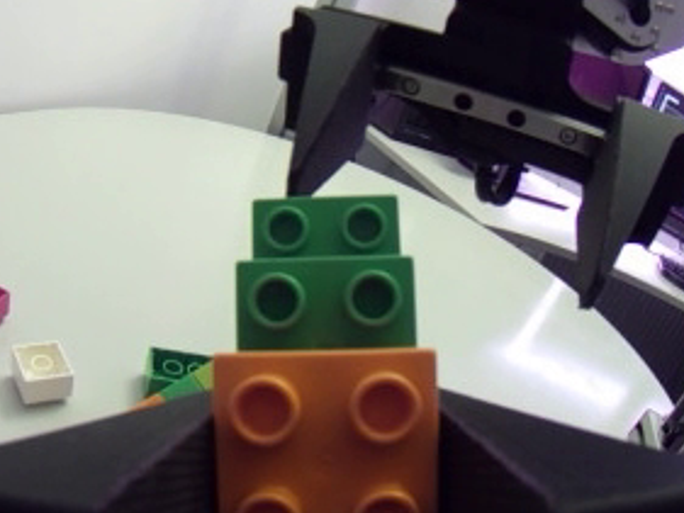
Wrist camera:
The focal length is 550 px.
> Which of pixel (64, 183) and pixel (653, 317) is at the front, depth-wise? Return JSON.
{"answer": "pixel (64, 183)"}
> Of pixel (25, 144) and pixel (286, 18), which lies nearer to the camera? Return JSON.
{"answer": "pixel (25, 144)"}
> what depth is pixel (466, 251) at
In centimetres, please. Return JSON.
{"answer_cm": 84.9}
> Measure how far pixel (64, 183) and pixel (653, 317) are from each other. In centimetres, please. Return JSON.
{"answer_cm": 158.7}
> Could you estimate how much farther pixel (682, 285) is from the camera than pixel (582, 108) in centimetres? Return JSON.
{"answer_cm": 117.5}
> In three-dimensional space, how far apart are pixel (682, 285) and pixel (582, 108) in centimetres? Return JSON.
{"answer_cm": 147.4}
